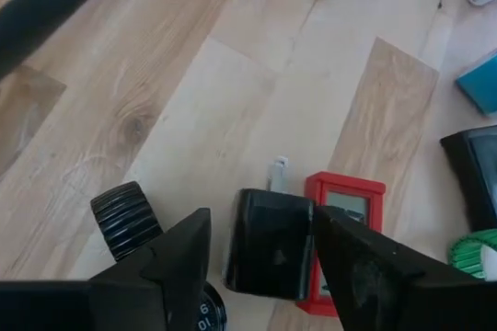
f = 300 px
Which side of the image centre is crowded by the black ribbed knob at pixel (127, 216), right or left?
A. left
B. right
A
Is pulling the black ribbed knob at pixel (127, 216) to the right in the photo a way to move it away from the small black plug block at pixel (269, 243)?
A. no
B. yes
A
